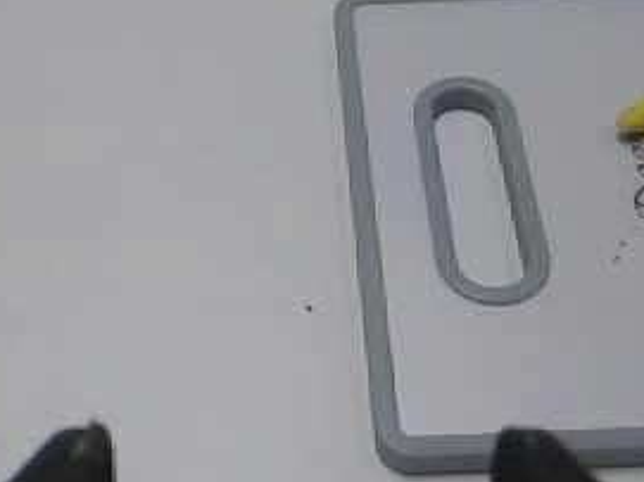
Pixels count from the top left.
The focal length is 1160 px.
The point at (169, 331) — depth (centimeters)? That's 40.7 centimeters.
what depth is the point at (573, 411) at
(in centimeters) Roughly 37.8 centimeters.
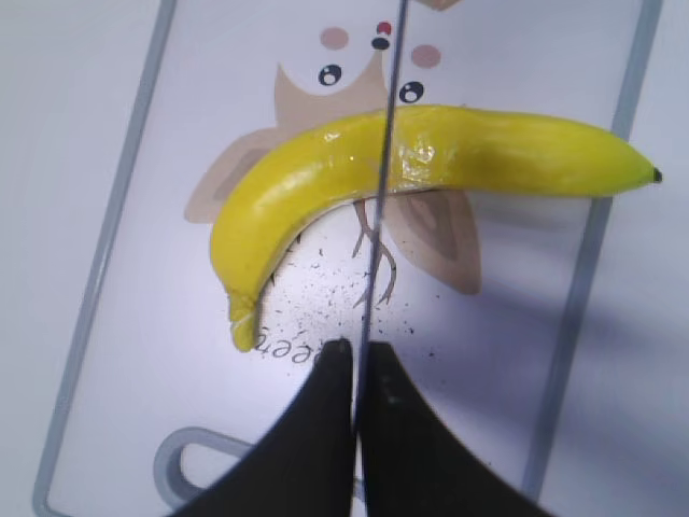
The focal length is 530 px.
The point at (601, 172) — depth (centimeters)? That's 19.3 centimeters.
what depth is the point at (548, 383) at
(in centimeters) Roughly 22.6 centimeters.
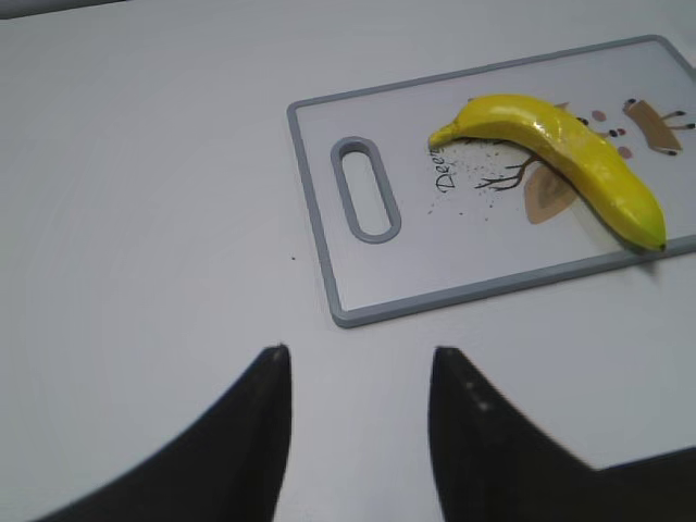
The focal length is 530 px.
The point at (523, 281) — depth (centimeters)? That's 36.2 centimeters.
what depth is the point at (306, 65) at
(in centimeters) Roughly 51.6 centimeters.
